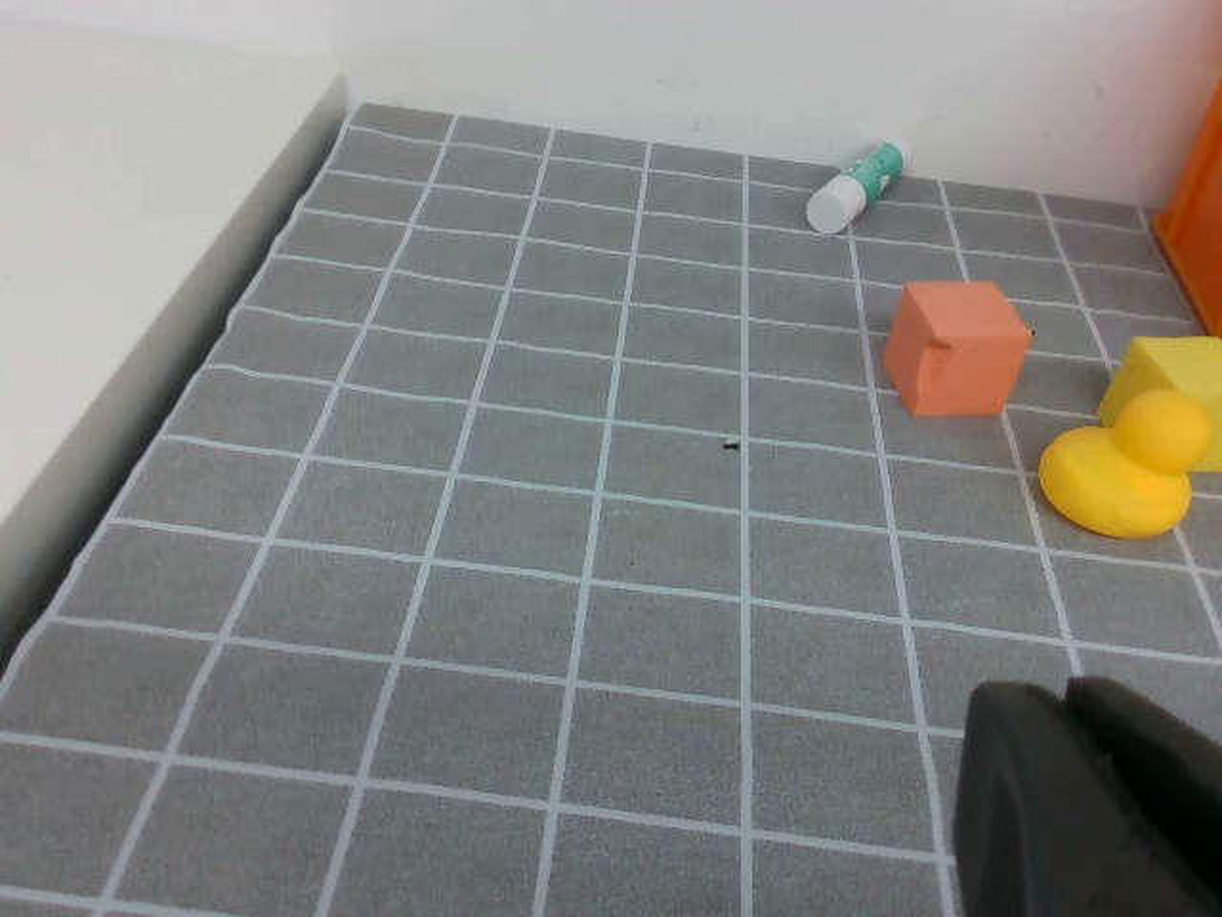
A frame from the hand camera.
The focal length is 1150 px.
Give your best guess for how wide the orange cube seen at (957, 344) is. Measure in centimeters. ~5.2 cm
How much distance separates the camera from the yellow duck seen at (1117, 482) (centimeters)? ~38.0 cm
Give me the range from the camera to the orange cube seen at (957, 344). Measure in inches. ~16.1 in
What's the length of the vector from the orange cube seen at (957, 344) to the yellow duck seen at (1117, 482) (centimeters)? ~7.1 cm
